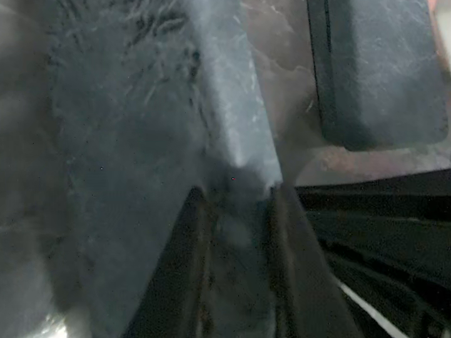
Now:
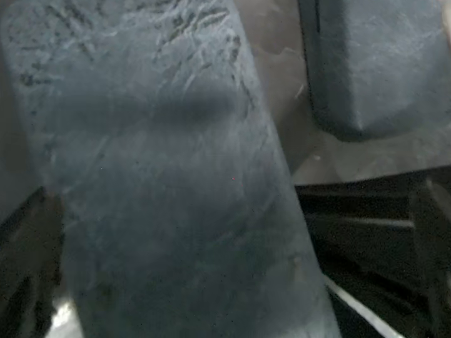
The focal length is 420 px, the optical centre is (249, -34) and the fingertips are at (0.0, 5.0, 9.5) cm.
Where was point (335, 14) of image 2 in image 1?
[345, 35]
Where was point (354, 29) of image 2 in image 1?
[363, 48]
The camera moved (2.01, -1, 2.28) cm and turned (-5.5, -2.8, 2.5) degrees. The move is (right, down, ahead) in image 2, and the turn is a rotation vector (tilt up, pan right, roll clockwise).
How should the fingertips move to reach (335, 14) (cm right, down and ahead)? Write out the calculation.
Match in image 1: (345, 35)
Lens distortion: small
Corrected for the turn = (345, 35) rotated by (5.5, 2.8, -2.5) degrees = (368, -10)
Disparity in x = 368 - 335 = 33 px
Pixels from centre = 368 - 249 = 119 px
Depth = (focal length × move right - pixels from centre × move ahead) / disparity = (420 × 2.01 - 119 × 2.28) / 33 = (844.2 - 271.32) / 33 = 572.88 / 33 = 17.4 cm
Right of the camera = (x - centre x) × depth / focal length = (335 - 249) × 17.4 / 420 = 3.6 cm
Down from the camera = (y - centre y) × depth / focal length = (14 - (-34)) × 17.4 / 420 = 2.0 cm
From the fingertips = (right, down, depth) - fingertips = (3.6, 2.0, 17.4) - (0.0, 5.0, 9.5) = (3.6, -3.0, 7.9) cm
Between the fingers? no
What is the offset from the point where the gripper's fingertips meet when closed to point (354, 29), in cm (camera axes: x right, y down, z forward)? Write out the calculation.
Match in image 1: (363, 48)
Lens distortion: small
Corrected for the turn = (363, 48) rotated by (5.5, 2.8, -2.5) degrees = (386, 2)
Disparity in x = 386 - 354 = 32 px
Pixels from centre = 386 - 249 = 137 px
Depth = (focal length × move right - pixels from centre × move ahead) / disparity = (420 × 2.01 - 137 × 2.28) / 32 = (844.2 - 312.36) / 32 = 531.84 / 32 = 16.6 cm
Right of the camera ≈ 4.2 cm
Down from the camera ≈ 2.3 cm
From the fingertips = (right, down, depth) - fingertips = (4.2, 2.3, 16.6) - (0.0, 5.0, 9.5) = (4.2, -2.7, 7.1) cm
Between the fingers? no
